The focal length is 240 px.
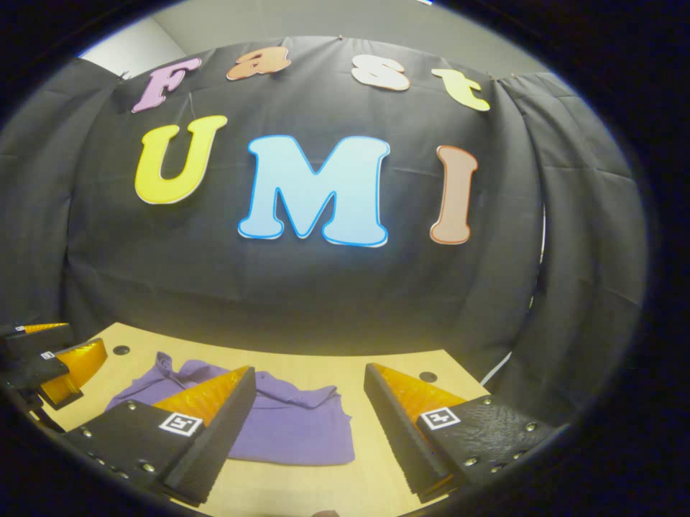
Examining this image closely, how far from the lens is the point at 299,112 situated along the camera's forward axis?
47.7 centimetres

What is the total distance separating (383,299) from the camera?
560mm

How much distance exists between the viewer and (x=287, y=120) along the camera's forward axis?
47.6 cm

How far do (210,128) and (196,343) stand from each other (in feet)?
2.246

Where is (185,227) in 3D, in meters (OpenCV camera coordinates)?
(-0.395, -0.092, 0.472)

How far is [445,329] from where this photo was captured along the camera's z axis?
61.3cm

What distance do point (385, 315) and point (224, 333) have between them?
16.80 inches

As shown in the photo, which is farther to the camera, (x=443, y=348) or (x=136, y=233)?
(x=443, y=348)

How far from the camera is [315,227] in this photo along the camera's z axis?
502mm

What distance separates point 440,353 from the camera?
61.0 cm

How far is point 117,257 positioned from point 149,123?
0.506 metres

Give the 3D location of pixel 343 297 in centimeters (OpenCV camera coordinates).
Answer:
(-0.3, 10.5, 54.1)

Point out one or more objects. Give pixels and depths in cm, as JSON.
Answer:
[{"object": "garment", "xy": [293, 427], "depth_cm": 28.6}]

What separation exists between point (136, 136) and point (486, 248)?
115.5 cm

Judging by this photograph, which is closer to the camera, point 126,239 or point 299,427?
point 299,427

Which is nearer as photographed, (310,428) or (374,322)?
(310,428)

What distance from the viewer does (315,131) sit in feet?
1.599

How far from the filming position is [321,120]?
1.594 ft
